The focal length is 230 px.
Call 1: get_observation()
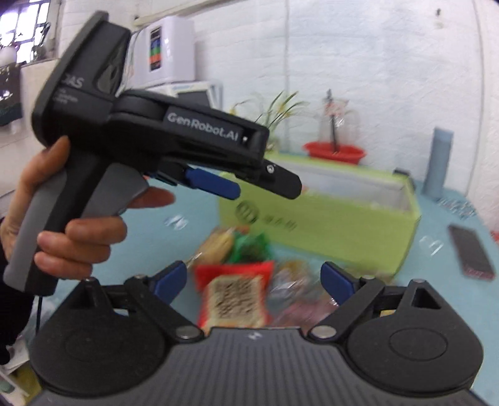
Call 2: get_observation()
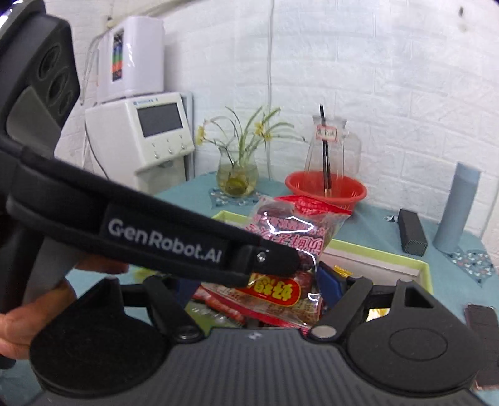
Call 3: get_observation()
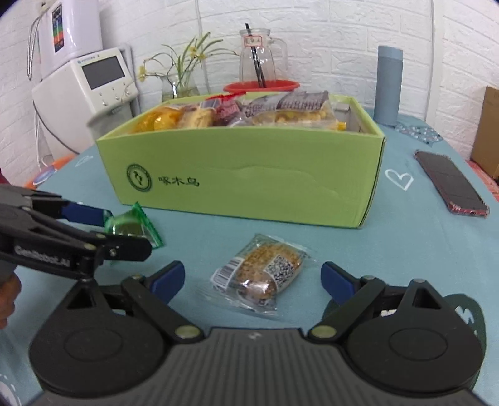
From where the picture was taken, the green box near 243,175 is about 19.6 centimetres away.
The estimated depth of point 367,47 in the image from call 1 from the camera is 53.6 centimetres.
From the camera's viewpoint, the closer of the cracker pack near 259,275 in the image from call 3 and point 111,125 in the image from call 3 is the cracker pack near 259,275 in the image from call 3.
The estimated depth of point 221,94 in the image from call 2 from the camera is 67.4 centimetres.
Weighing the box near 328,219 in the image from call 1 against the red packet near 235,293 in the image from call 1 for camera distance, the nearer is the red packet.
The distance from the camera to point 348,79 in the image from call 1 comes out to 61.8 centimetres.
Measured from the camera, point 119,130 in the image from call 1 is 10.1 centimetres away.
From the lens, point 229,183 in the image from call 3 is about 20.4 centimetres away.
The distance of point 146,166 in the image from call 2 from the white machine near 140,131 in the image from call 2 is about 10.7 centimetres.
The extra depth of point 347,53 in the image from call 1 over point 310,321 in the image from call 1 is 40.1 centimetres.
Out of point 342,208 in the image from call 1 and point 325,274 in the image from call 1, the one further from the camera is point 342,208 in the image from call 1.
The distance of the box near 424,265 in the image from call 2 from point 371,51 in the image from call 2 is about 49.5 centimetres.
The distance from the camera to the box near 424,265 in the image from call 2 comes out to 21.3 centimetres.
